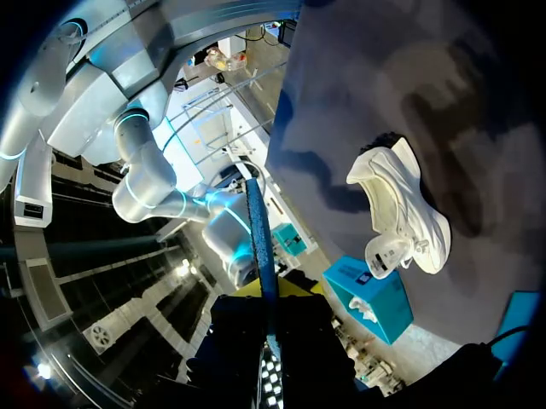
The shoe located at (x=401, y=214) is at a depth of 21 centimetres.
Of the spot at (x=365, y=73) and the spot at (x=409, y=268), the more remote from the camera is the spot at (x=409, y=268).
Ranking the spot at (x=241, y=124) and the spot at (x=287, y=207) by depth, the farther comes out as the spot at (x=241, y=124).
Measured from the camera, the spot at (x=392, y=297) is 43 centimetres away.
